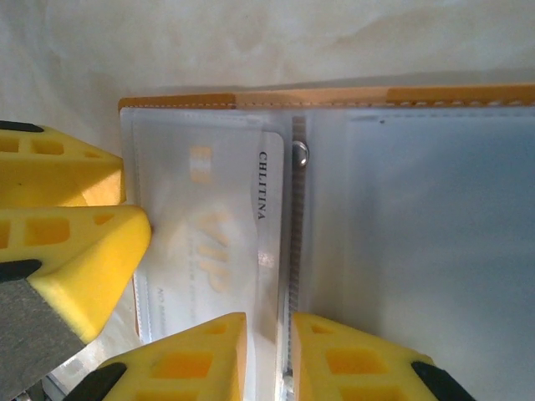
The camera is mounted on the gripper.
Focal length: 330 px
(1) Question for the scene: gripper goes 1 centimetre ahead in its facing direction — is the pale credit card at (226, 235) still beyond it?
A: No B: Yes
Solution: B
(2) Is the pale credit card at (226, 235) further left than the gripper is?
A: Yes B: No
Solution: A
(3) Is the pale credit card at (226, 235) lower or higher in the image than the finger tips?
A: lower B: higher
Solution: B
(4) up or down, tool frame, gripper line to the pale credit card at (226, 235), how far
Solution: Up 1.8 centimetres
